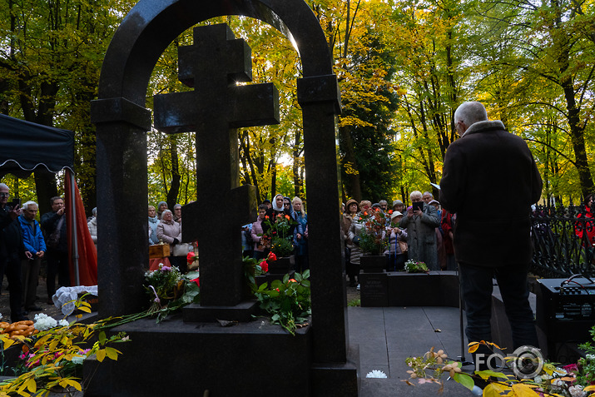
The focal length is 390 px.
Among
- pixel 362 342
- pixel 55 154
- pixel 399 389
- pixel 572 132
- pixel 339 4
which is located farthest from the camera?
pixel 572 132

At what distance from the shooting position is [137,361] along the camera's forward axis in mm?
2793

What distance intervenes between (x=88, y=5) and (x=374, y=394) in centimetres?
1317

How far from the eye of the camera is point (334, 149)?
2.79 metres

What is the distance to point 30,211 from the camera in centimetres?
705

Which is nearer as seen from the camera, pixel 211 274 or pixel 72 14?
pixel 211 274

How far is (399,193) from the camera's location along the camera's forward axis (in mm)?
30453

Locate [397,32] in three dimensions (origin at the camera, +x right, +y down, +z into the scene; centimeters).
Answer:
(303, -505, 1187)

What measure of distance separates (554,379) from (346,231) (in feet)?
24.2

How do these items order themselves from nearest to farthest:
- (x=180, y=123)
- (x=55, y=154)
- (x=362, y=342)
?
(x=180, y=123)
(x=362, y=342)
(x=55, y=154)

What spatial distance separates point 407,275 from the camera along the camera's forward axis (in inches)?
259

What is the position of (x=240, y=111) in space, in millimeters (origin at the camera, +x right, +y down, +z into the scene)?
(-452, -687, 3074)

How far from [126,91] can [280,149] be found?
515 inches

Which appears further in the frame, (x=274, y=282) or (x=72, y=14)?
(x=72, y=14)

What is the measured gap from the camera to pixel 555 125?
45.1 ft

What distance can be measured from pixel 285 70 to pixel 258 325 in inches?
423

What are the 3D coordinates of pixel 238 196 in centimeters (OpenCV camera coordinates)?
(-46, -1, 306)

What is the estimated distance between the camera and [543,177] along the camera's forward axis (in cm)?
2119

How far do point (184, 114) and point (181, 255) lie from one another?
249 inches

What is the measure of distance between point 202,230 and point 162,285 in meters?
0.67

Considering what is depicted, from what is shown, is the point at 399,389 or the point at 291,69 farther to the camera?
the point at 291,69

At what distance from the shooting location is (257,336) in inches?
104

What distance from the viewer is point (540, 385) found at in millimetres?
1289
